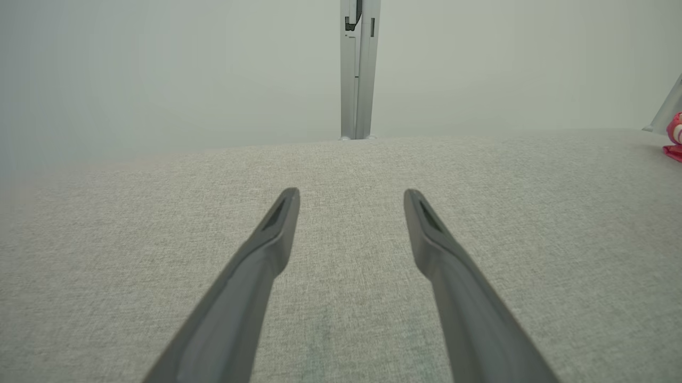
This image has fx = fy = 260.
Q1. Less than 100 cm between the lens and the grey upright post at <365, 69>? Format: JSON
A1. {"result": true}

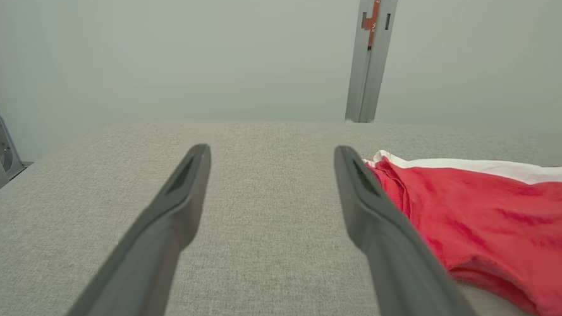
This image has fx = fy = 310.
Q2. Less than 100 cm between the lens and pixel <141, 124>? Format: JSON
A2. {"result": true}

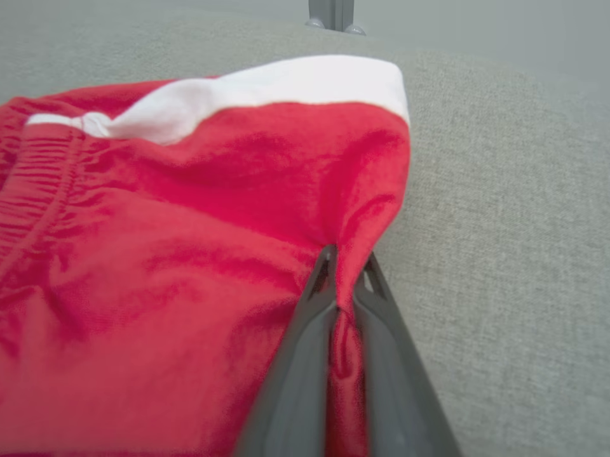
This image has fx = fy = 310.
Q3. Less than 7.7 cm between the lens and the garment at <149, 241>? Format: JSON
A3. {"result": false}

